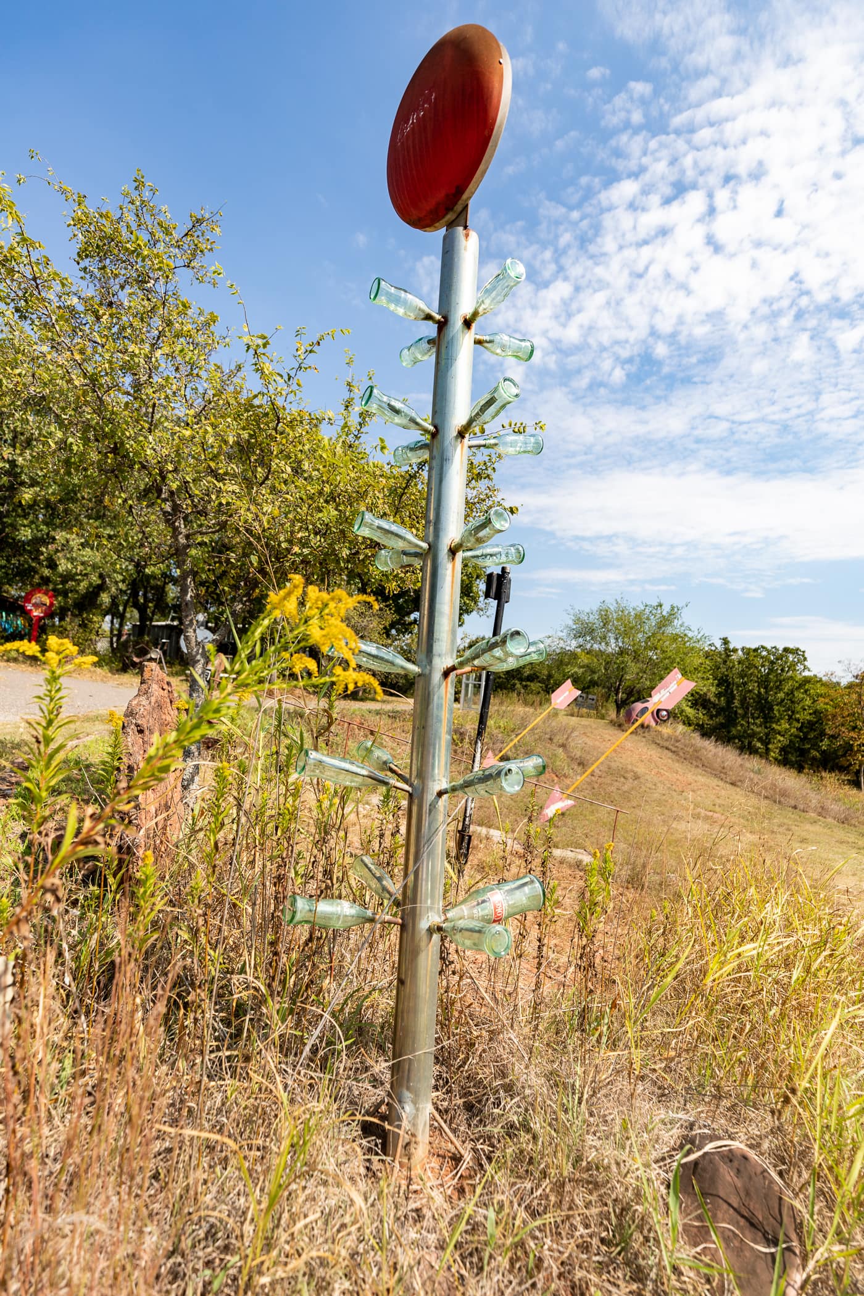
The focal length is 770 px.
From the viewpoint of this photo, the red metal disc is 1.48m away.
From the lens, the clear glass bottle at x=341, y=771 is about 1.44m away.
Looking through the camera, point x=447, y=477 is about 1.56m away.
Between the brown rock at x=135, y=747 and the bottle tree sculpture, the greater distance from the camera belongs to the brown rock.
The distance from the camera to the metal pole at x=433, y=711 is 1.51m.
